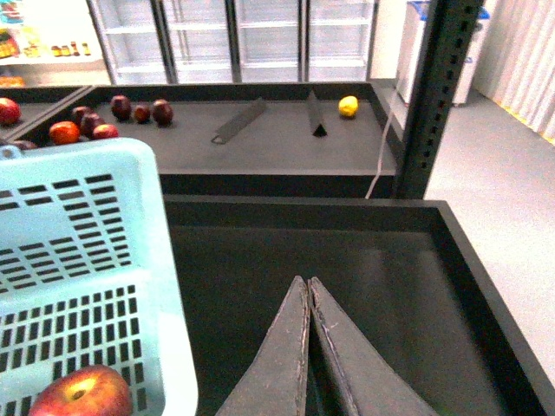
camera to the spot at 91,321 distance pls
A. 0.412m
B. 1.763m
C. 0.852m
A
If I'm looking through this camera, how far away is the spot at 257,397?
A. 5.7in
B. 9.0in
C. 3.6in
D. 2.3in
D
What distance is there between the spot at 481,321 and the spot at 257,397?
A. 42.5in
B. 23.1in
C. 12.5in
B
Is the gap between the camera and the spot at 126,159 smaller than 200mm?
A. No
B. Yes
A
